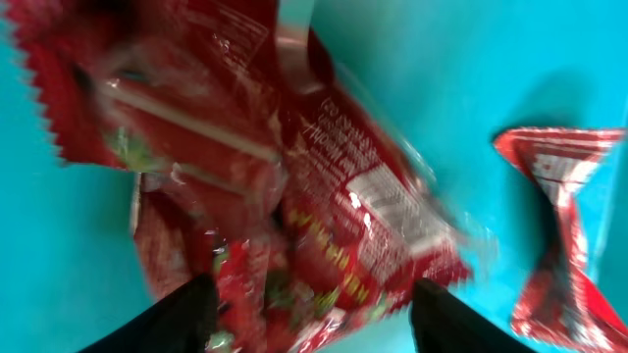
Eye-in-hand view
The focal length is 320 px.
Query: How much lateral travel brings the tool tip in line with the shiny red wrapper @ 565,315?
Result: Right 8.7 centimeters.
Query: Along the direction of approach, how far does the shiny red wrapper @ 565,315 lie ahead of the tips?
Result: About 0.6 centimeters.
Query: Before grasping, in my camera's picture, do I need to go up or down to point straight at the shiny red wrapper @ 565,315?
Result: Down.
